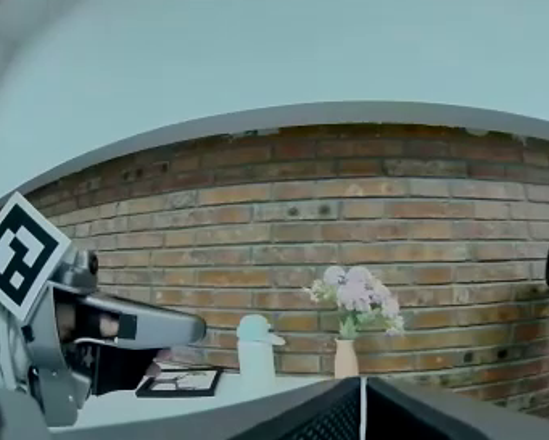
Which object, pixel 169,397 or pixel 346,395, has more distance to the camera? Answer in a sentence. Given pixel 169,397 and pixel 346,395, the farther one from the lens is pixel 169,397.
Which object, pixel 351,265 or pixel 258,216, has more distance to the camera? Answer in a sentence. Given pixel 351,265 and pixel 258,216, the farther one from the lens is pixel 258,216.
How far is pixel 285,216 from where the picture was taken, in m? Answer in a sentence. In camera coordinates, pixel 285,216 has a depth of 0.665 m.
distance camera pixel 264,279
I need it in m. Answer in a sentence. Looking through the camera, pixel 264,279 is about 0.657 m away.
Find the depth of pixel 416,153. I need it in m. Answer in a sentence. Pixel 416,153 lies at roughly 0.573 m from the camera.
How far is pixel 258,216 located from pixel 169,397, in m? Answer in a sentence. The vector from pixel 258,216 to pixel 169,397 has a length of 0.505 m.
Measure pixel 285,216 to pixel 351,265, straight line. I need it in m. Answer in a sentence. Measured point to point, pixel 285,216 and pixel 351,265 are 0.217 m apart.
